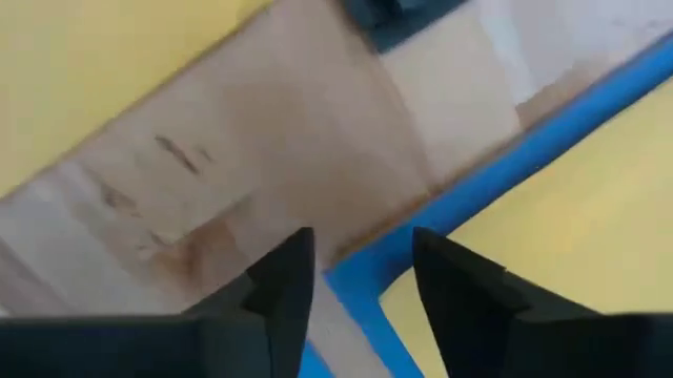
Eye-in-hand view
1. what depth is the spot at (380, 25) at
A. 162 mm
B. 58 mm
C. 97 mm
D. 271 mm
C.
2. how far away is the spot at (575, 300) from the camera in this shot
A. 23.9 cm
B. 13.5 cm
B.
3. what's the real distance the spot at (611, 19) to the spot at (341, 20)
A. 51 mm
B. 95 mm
B.
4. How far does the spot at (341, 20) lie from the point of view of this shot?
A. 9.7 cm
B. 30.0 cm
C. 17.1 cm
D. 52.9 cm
A.
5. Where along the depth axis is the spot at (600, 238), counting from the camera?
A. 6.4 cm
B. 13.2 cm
B.
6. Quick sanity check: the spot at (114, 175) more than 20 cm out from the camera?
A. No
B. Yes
A.
